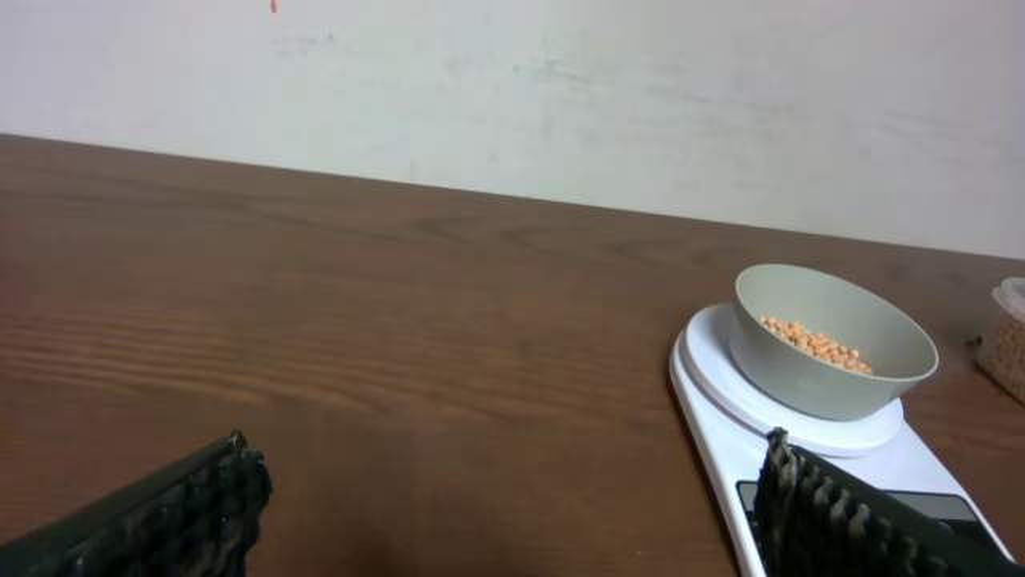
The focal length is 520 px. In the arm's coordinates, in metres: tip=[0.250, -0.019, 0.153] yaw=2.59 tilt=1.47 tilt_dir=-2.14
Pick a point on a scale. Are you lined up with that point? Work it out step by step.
Scale: pixel (870, 446)
Where the gripper would land, going straight down: below the picture
Error right in the picture ≈ 0.228 m
Error up in the picture ≈ 0.145 m
Picture right, in the arm's axes = (cos(yaw), sin(yaw)) = (cos(2.59), sin(2.59)) = (-0.852, 0.524)
Picture up, in the arm's axes = (-sin(yaw), cos(yaw)) = (-0.524, -0.852)
Move = error right × picture right + error up × picture up = 0.228 × (-0.852, 0.524) + 0.145 × (-0.524, -0.852) = (-0.270, -0.004) m
Target = tip + move = (0.250, -0.019) + (-0.270, -0.004) = (-0.020, -0.023) m
Length of the move = √((-0.270)² + (-0.004)²) = 0.270 m
Lined up (within 0.02 m)? 0.270 ≥ 0.02, so no
